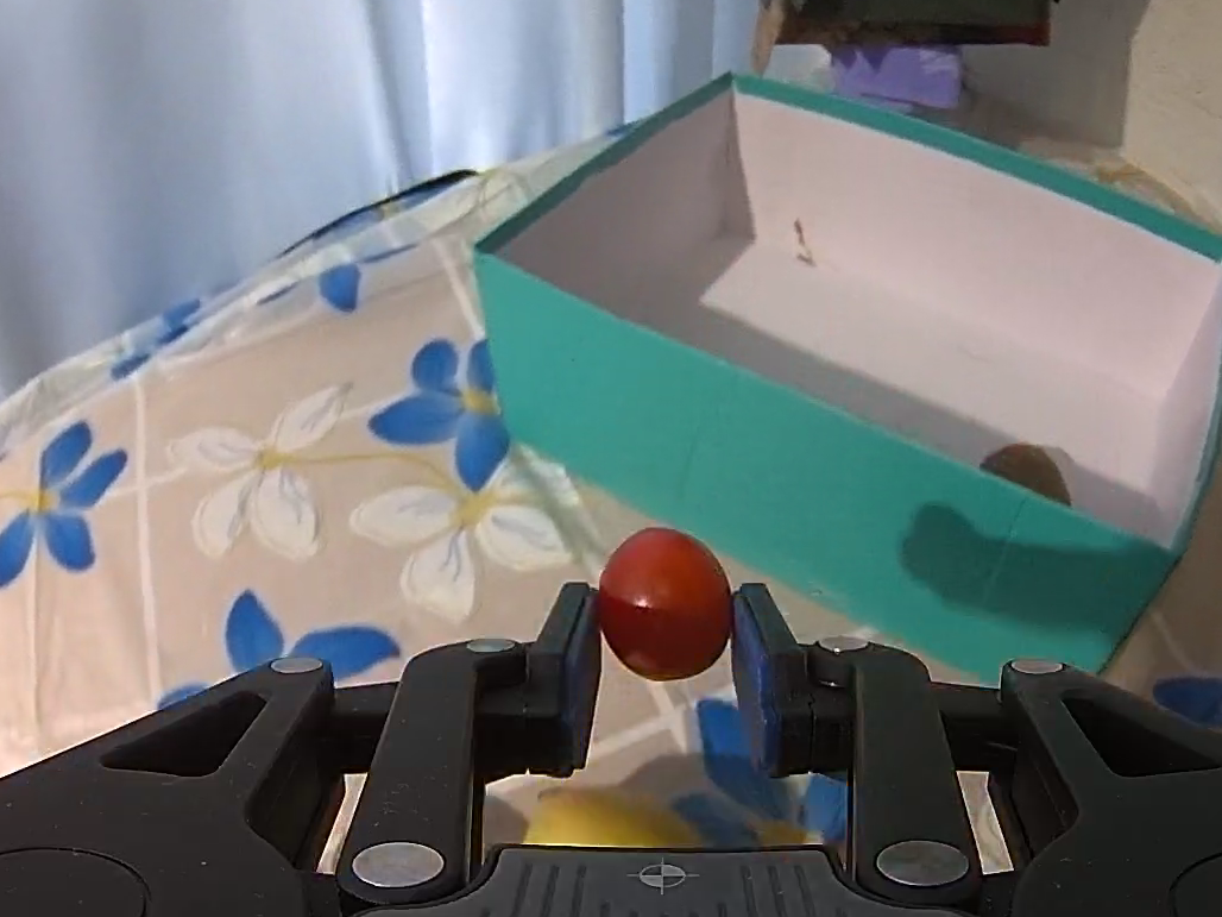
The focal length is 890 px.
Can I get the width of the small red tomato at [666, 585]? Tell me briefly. 20 millimetres, roughly.
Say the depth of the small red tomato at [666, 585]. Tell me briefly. 129 millimetres from the camera.
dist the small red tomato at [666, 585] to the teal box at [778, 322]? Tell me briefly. About 359 millimetres.
